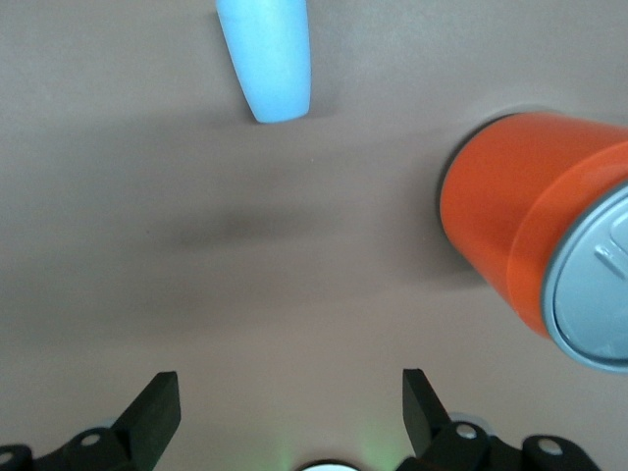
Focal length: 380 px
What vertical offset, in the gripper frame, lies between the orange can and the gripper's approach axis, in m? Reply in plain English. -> Move 0.078 meters up.
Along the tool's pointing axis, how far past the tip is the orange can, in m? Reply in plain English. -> About 0.123 meters, forward only.
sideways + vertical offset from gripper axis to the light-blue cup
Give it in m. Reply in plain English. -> It needs 0.028 meters to the left and 0.207 meters up.
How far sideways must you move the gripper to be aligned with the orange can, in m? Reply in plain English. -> 0.173 meters to the right, more or less.
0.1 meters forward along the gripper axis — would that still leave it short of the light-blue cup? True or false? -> true
